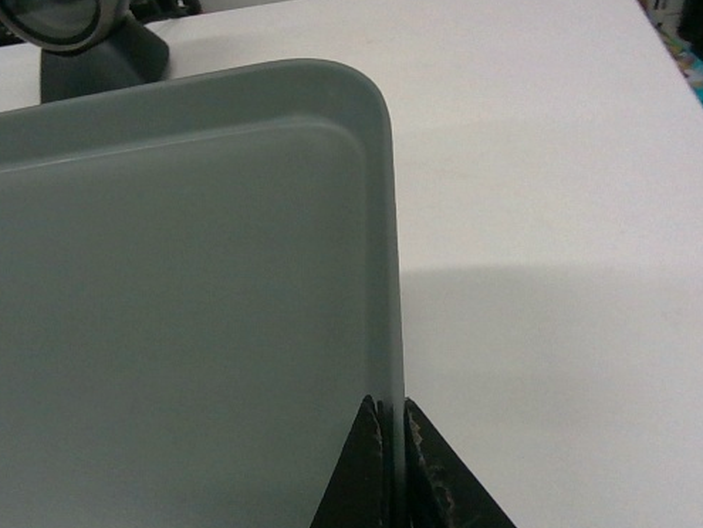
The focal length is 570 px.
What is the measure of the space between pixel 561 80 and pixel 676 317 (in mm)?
200

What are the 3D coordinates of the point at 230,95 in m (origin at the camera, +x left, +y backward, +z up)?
(0.035, -0.164, 0.048)

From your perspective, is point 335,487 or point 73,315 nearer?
point 335,487

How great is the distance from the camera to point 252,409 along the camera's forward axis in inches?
4.50

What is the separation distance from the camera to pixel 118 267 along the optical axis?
0.475 ft

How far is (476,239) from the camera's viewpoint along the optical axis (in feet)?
0.945

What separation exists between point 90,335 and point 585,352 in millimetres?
188

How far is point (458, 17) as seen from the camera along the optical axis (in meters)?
0.469

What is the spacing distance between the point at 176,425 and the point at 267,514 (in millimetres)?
28

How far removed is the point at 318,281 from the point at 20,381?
0.238 ft

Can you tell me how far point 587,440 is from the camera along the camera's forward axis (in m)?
0.207

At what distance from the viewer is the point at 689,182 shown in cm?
29.5

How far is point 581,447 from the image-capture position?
0.674 feet

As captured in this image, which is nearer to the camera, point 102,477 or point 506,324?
point 102,477

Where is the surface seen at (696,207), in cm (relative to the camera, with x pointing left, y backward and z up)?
(-16.6, -28.2, 2.7)

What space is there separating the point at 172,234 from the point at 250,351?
4.5 centimetres

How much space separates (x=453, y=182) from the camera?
32.3cm

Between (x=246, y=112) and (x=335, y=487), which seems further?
(x=246, y=112)

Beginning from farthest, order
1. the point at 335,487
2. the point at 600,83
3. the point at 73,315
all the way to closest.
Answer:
the point at 600,83 → the point at 73,315 → the point at 335,487

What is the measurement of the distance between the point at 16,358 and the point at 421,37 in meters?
0.403

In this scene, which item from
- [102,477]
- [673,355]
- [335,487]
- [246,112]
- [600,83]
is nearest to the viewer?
[335,487]

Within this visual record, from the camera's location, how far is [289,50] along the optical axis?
47.6 cm

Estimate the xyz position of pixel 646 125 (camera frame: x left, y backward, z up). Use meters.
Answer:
(-0.168, -0.332, 0.079)
